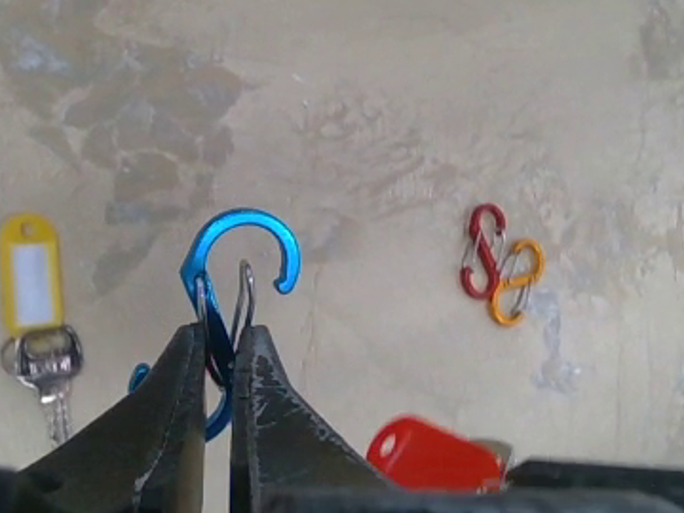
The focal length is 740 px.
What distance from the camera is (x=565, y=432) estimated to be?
0.411 meters

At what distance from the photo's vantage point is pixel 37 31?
281 mm

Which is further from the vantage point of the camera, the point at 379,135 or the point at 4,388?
the point at 379,135

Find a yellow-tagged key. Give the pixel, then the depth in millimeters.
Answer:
[33, 280], 266 millimeters

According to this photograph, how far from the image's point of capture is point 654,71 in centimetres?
50.5

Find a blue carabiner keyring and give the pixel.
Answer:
(242, 257)

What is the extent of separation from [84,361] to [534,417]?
0.238 meters

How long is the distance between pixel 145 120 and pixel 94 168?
31 millimetres

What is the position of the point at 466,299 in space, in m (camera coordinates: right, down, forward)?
(0.062, 0.021, 0.386)

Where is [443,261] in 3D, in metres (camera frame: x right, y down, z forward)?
(0.050, 0.002, 0.381)

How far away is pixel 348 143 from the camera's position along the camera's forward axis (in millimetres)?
358

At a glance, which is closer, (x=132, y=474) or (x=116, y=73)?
(x=132, y=474)

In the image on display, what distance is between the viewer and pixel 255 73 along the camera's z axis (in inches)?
13.19

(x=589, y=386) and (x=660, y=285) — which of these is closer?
(x=589, y=386)

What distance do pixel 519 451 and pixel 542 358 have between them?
0.051 m

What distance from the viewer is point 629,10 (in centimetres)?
50.0

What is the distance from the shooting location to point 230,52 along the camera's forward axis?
32.9 centimetres

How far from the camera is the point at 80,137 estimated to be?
0.937ft

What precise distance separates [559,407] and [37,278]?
0.921 feet
